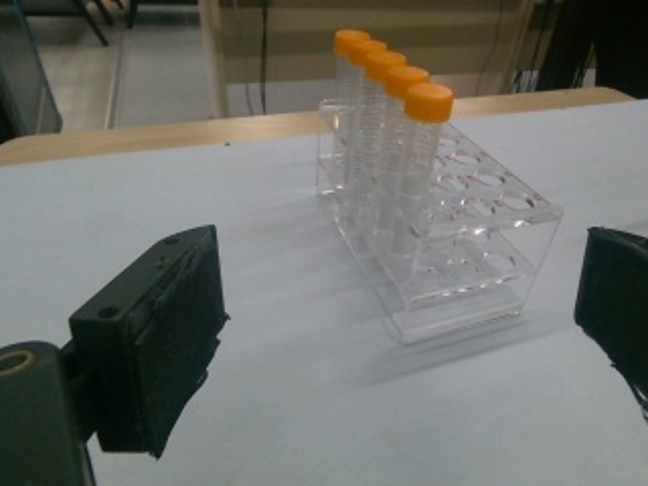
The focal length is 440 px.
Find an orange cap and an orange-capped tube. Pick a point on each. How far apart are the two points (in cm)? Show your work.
Orange cap: at (430, 96), depth ≈ 18.7 cm
Orange-capped tube: at (365, 47), depth ≈ 24.1 cm
Gap across the image ≈ 5.2 cm
Depth gap = 24.1 − 18.7 = 5.4 cm
Straight-line distance = √(gap across the image² + depth gap²) = √(5.2² + 5.4²) = 7.5 cm
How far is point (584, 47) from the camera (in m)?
1.415
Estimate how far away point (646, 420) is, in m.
0.208
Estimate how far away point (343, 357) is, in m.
0.224
